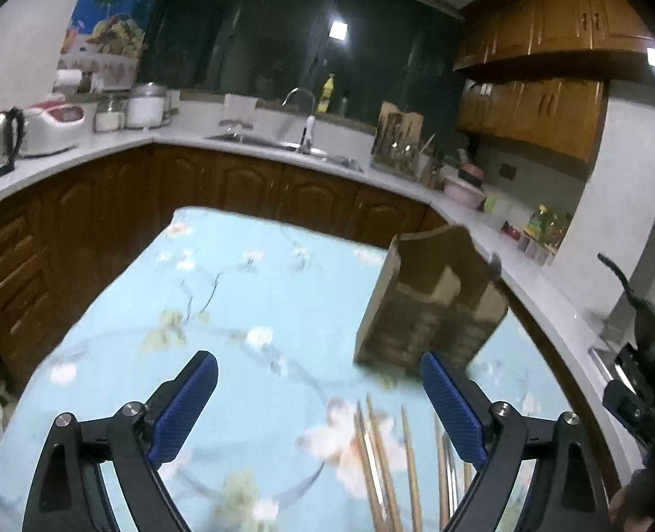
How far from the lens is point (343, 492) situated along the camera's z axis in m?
0.175

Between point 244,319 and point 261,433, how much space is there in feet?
0.500

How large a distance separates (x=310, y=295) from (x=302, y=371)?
0.475 feet

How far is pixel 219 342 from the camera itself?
0.929 feet

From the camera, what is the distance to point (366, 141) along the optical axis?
162.1 cm

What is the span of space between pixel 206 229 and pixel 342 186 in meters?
0.864

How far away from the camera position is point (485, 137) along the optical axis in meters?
1.480

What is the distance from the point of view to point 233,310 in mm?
335

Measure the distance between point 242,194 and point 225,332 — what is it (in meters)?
1.077

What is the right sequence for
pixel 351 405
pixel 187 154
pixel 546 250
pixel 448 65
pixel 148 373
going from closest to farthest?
pixel 148 373, pixel 351 405, pixel 546 250, pixel 187 154, pixel 448 65

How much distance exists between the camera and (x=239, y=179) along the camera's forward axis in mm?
1211

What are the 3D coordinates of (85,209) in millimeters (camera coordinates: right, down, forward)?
(-924, -229, 737)

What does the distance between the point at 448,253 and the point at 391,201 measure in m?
1.028

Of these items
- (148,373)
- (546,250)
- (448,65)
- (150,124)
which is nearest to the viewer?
(148,373)

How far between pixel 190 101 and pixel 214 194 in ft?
2.880

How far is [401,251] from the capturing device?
0.305 m

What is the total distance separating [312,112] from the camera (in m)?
1.519

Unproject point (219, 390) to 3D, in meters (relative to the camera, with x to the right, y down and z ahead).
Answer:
(-0.104, 0.120, 0.231)

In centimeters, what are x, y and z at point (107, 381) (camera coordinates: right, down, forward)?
(-21.1, 11.0, 18.5)

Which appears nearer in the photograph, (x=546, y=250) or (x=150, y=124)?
(x=546, y=250)

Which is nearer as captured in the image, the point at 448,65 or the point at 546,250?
the point at 546,250

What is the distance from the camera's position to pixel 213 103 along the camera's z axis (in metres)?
1.481

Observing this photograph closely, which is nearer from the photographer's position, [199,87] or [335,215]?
[335,215]
